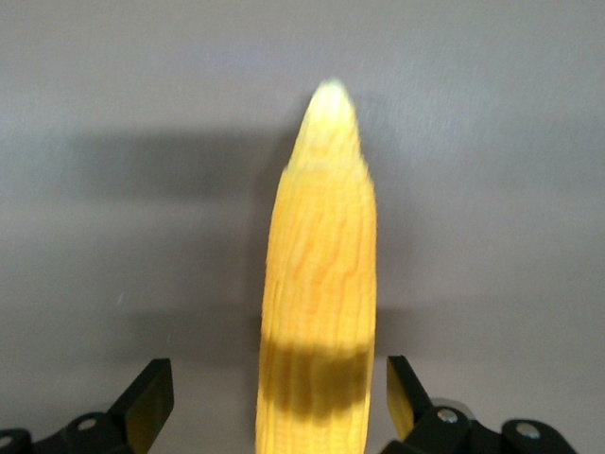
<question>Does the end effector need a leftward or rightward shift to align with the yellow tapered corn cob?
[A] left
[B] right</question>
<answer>[B]</answer>
